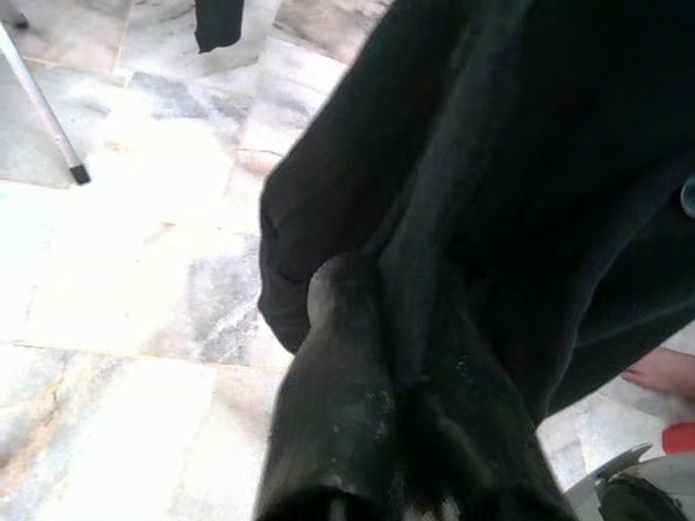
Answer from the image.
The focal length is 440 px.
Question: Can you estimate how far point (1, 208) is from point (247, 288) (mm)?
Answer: About 449 mm, straight-line.

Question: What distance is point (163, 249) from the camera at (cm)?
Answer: It's about 76.8 cm away.

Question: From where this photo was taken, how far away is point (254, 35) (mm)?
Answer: Maybe 1055 mm.

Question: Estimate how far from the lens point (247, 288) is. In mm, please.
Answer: About 765 mm from the camera.

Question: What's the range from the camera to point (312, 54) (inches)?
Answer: 41.5 in from the camera.

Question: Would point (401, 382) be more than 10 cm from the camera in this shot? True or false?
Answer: False.

